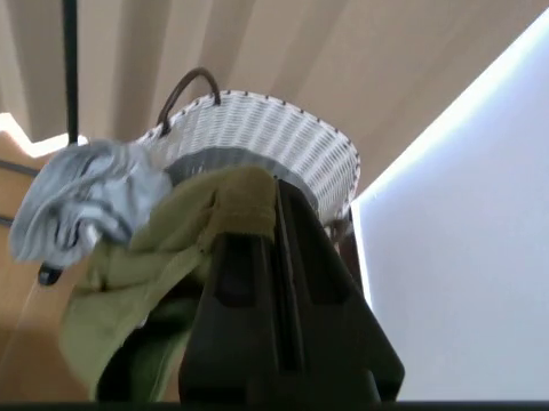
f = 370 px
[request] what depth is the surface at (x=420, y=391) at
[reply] The surface at (x=420, y=391) sits about 84.3 cm away.
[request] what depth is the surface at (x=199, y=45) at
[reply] The surface at (x=199, y=45) sits about 78.3 cm away.
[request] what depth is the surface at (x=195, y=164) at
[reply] The surface at (x=195, y=164) sits about 78.9 cm away.
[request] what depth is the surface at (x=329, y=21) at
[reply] The surface at (x=329, y=21) sits about 77.5 cm away.
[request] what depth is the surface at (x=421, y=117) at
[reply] The surface at (x=421, y=117) sits about 95.3 cm away.
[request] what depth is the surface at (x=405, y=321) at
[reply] The surface at (x=405, y=321) sits about 90.7 cm away.
